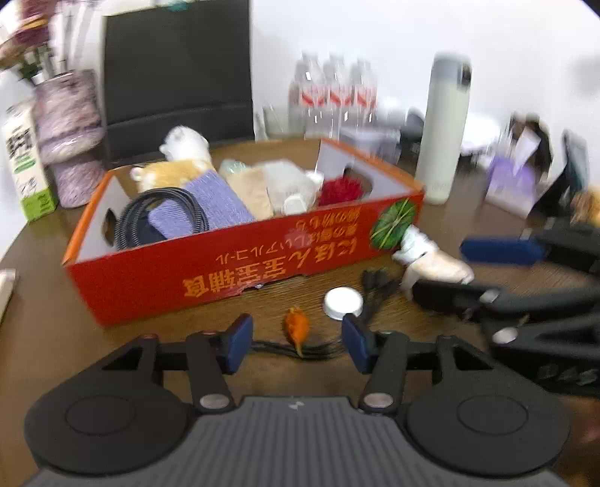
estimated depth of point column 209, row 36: 33 centimetres
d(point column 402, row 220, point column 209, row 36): 40 centimetres
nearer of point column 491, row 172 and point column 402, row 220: Point column 402, row 220
